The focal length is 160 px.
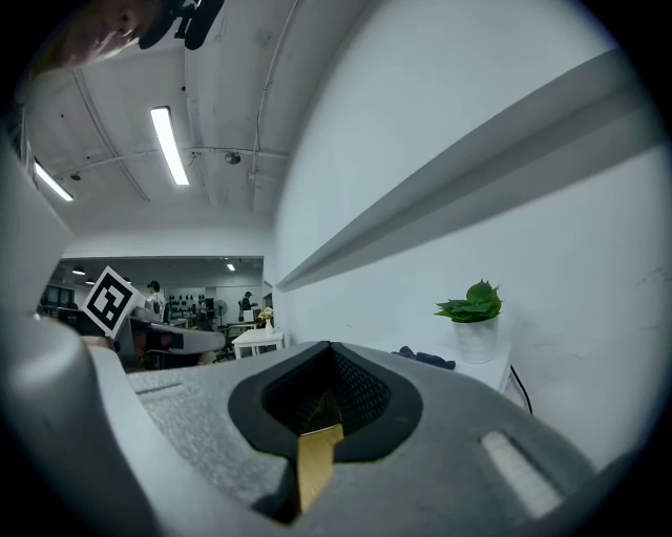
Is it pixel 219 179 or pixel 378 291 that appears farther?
pixel 219 179

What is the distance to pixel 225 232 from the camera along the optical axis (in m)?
2.88

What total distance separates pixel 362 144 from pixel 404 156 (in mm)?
249

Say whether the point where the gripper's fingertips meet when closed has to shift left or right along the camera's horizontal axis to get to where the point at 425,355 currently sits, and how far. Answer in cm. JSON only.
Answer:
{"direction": "right", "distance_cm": 19.8}

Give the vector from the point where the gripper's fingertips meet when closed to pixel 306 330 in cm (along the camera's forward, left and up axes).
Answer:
(171.1, 33.3, -71.9)

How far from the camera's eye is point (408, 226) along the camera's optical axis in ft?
1.82

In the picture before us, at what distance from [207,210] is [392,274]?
12.588 feet

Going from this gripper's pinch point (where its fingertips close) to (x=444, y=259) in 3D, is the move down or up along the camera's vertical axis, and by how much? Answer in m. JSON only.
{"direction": "up", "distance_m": 0.076}

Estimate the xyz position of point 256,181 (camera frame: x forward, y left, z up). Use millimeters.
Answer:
(2290, 1281, 1401)

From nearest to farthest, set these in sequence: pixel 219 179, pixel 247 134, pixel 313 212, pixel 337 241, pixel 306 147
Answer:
pixel 337 241 < pixel 313 212 < pixel 306 147 < pixel 247 134 < pixel 219 179

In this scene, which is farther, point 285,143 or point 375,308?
point 285,143

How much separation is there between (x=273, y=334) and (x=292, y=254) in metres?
1.25

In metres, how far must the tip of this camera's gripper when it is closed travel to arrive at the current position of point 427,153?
0.45

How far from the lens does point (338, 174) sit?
0.70 meters

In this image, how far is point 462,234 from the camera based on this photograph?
385 mm

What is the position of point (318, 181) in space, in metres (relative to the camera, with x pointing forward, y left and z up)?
(0.931, 0.099, 0.536)

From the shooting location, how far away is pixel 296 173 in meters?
1.43

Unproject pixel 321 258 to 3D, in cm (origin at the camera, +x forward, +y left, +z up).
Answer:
(119.2, 9.5, 6.2)

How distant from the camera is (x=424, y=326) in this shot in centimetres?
50.8

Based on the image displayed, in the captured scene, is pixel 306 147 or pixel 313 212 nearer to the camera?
pixel 313 212

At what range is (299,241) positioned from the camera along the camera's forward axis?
4.321 ft

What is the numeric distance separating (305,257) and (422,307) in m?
0.90

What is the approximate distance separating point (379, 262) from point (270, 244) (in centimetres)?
300.8

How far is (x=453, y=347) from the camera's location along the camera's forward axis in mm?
407

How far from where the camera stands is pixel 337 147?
0.70 meters

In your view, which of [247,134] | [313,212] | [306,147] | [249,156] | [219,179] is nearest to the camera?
[313,212]

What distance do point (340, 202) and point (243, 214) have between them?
323.6 centimetres
